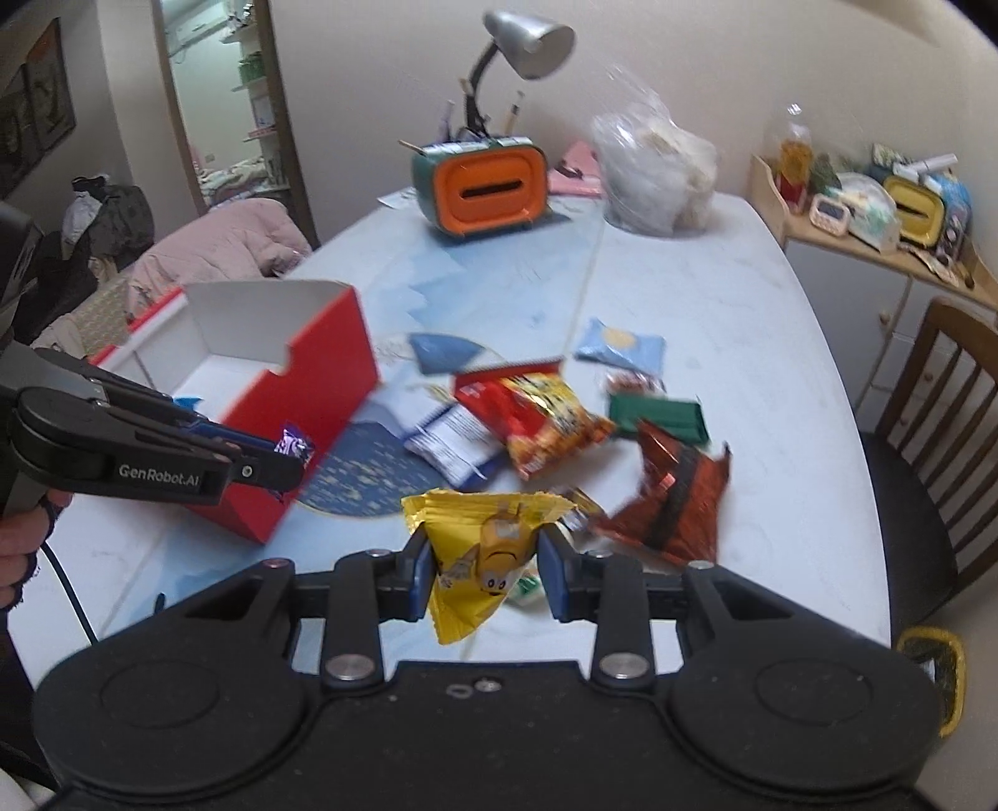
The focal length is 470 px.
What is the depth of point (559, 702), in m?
0.05
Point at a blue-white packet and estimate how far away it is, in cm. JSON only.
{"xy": [604, 344], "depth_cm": 44.3}
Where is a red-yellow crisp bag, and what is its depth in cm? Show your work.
Position in the image: (524, 403)
Edge pixels: (496, 436), (563, 380)
Size in pixels = √((563 - 496)² + (436 - 380)²) = 87 px
True size ≈ 6.4 cm
Distance = focal length × true size / size in pixels = 470 × 6.4 / 87 = 34.6 cm
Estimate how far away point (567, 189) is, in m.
0.85
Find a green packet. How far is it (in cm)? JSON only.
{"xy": [680, 418], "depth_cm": 36.9}
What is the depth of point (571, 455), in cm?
36.7
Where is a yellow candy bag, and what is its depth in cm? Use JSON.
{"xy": [479, 536], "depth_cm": 13.1}
